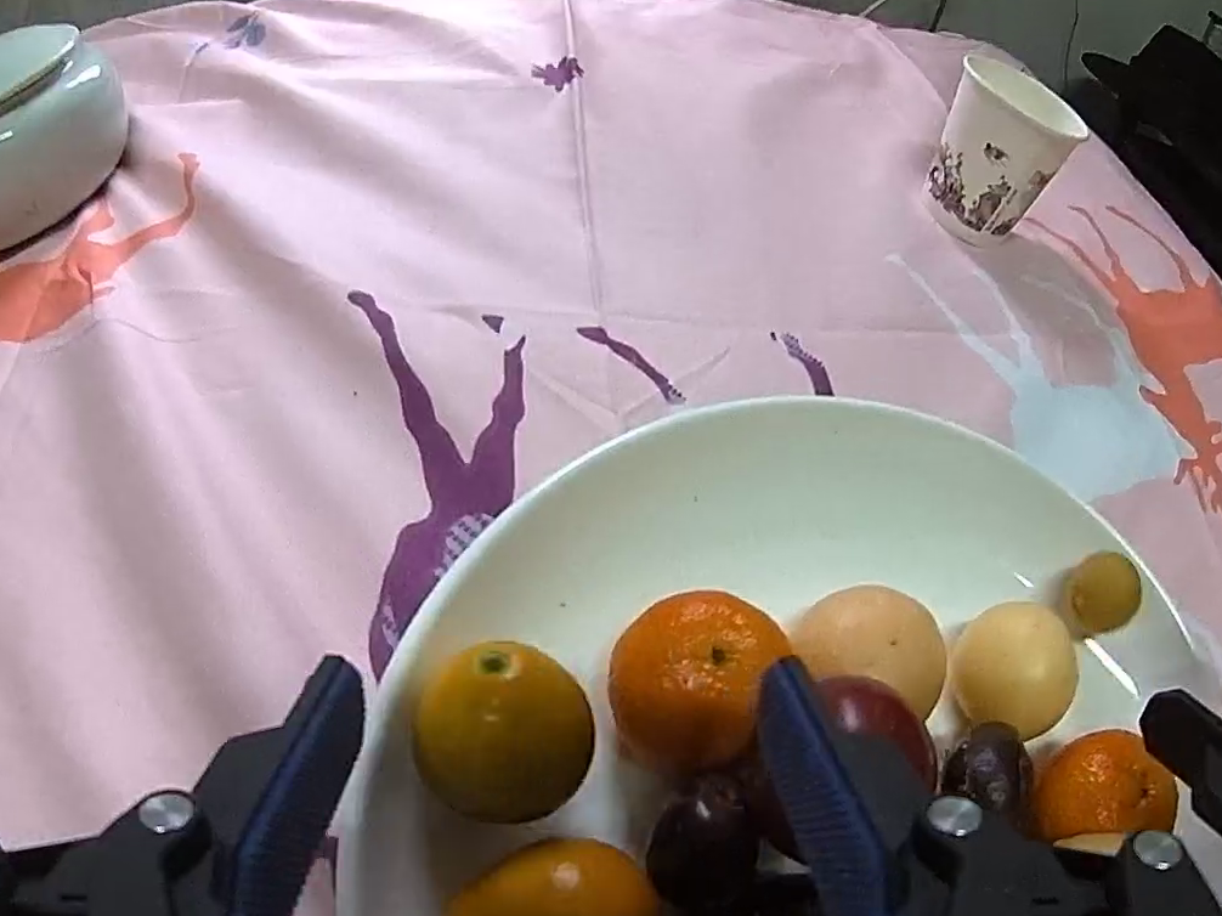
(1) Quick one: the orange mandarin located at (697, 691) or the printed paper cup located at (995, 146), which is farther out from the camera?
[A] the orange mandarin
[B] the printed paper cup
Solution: B
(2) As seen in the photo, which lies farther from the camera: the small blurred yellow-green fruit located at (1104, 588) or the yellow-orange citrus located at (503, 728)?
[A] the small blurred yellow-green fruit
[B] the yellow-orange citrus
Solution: A
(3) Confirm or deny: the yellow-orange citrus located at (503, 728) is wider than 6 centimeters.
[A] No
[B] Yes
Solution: A
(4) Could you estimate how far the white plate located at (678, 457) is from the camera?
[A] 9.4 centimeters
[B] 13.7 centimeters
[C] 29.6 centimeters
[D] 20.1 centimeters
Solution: D
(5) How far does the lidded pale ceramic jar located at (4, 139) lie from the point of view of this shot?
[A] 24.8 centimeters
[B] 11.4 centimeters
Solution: A
